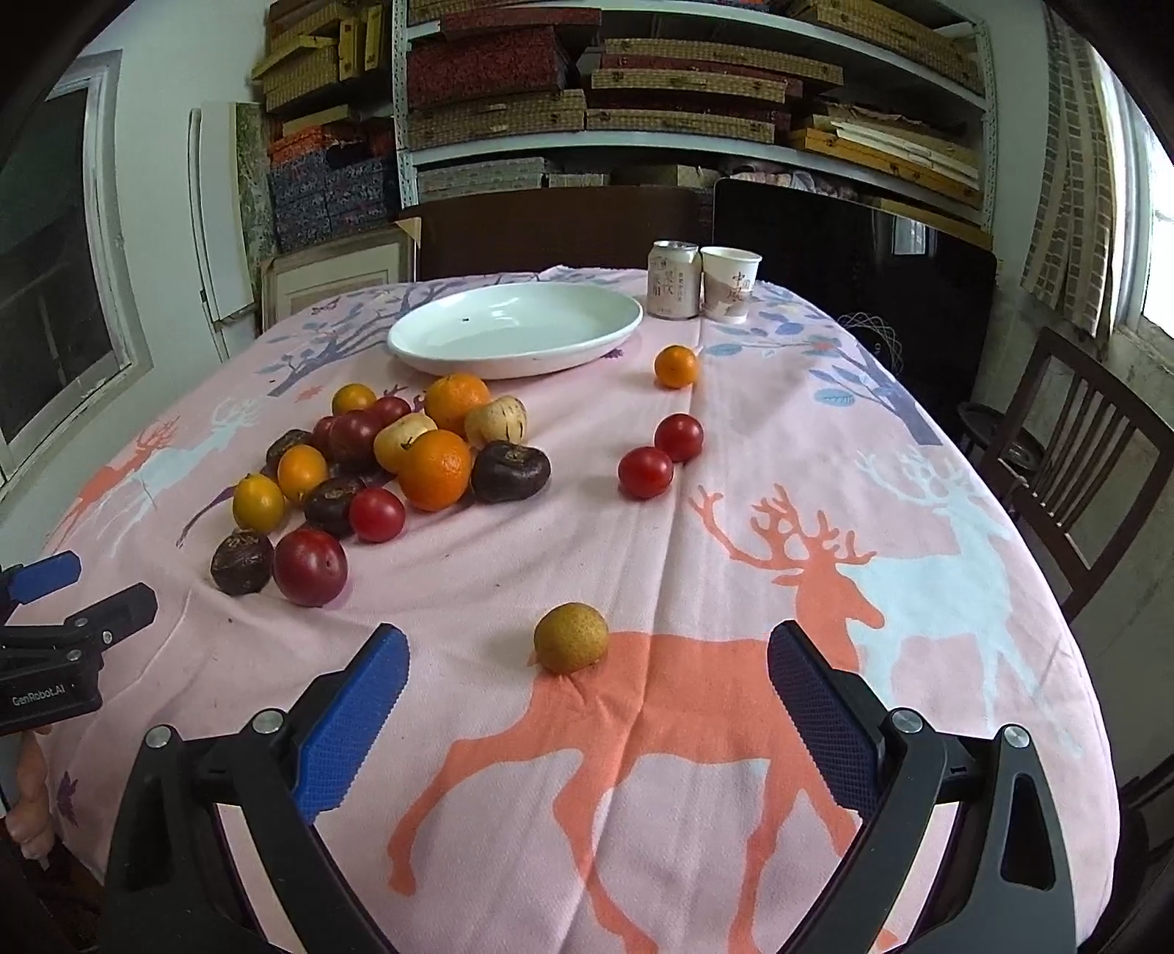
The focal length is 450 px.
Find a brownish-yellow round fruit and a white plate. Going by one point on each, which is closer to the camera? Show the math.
Brownish-yellow round fruit: at (571, 637), depth ≈ 16.3 cm
White plate: at (514, 335), depth ≈ 45.8 cm
Compare the depths: 16.3 < 45.8
Closer to the camera: brownish-yellow round fruit
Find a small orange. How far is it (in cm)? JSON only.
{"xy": [676, 365], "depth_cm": 34.7}
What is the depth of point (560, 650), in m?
0.16
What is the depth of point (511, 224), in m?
1.12
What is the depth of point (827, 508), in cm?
24.2
